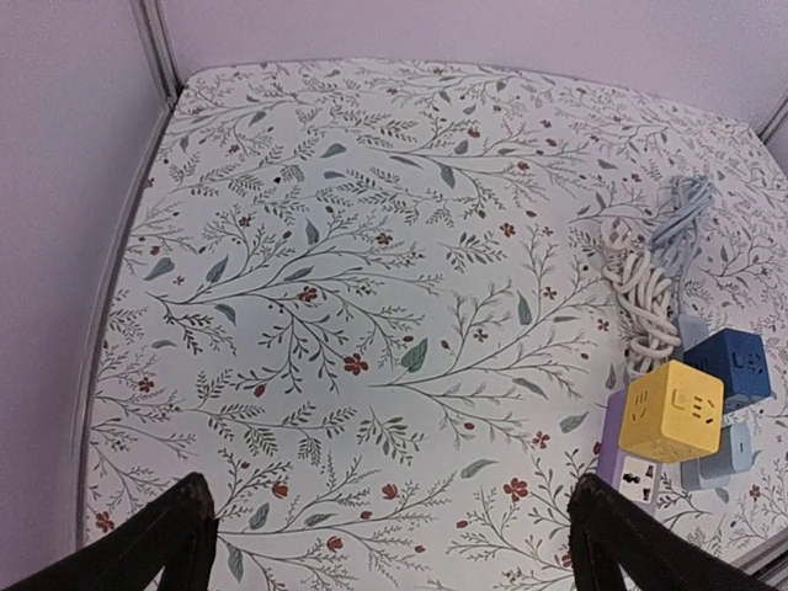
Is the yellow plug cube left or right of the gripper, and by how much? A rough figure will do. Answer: About 8 inches to the right, I think.
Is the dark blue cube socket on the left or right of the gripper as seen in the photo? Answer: Right, as far as I can tell.
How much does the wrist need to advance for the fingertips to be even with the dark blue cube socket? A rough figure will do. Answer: Around 6 inches to go.
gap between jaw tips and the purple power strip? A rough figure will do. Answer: The gap is 11 inches.
